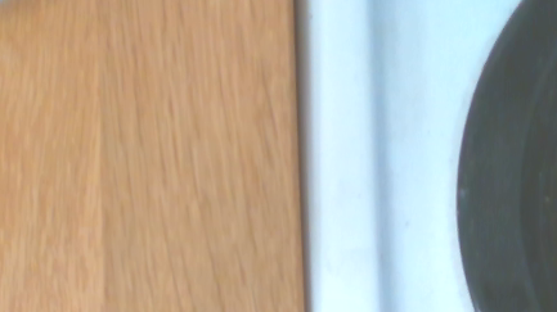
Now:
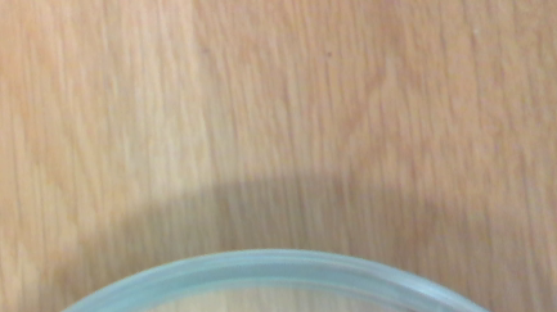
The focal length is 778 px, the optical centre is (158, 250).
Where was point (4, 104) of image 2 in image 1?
out of view
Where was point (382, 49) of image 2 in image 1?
out of view
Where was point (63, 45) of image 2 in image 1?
out of view
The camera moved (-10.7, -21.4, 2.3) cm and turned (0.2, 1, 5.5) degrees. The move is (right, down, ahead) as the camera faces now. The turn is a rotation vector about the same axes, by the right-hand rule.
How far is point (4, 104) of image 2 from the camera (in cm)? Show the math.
Same point in image 1: out of view, so can't triangulate
Estimated depth ≈ 17.0 cm
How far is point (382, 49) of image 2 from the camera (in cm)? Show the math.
Same point in image 1: out of view, so can't triangulate
Estimated depth ≈ 16.9 cm
